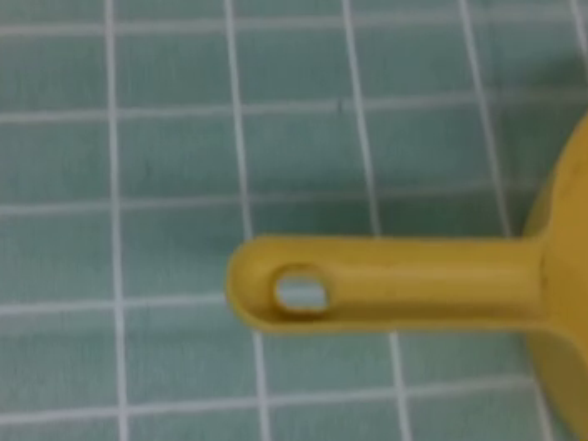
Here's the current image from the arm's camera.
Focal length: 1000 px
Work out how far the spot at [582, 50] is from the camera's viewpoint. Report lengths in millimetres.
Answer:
I'd say 423 millimetres.
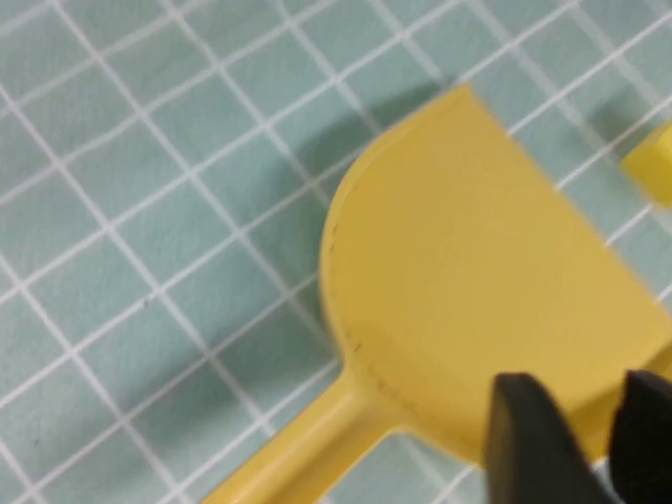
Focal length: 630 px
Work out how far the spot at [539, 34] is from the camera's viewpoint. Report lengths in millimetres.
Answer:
I'd say 372 millimetres.
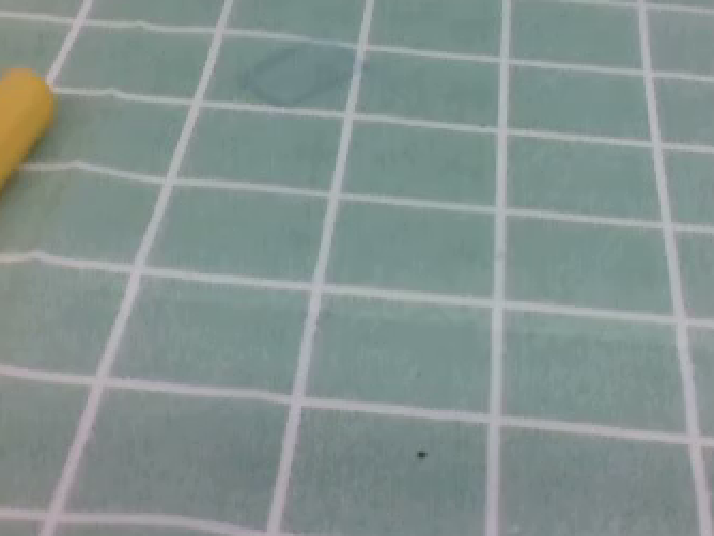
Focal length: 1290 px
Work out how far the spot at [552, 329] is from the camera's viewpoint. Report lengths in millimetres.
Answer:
I'd say 344 millimetres.
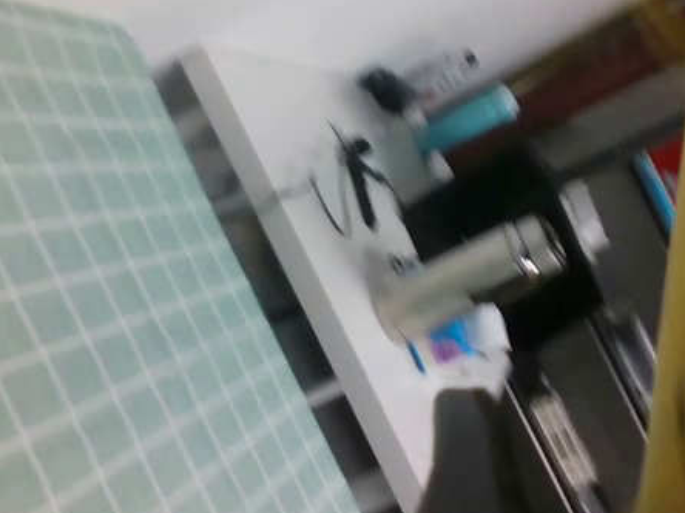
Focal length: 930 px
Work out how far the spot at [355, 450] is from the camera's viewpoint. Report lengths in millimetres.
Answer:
I'd say 1073 millimetres.
